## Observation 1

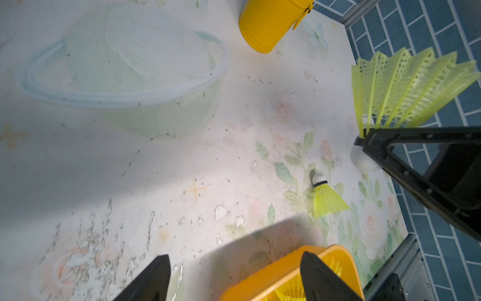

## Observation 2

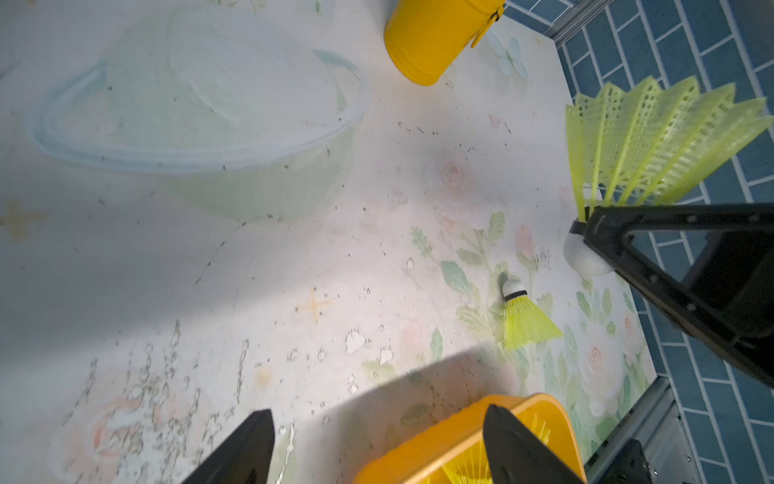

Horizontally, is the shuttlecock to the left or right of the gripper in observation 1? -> right
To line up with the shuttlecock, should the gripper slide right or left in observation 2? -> right
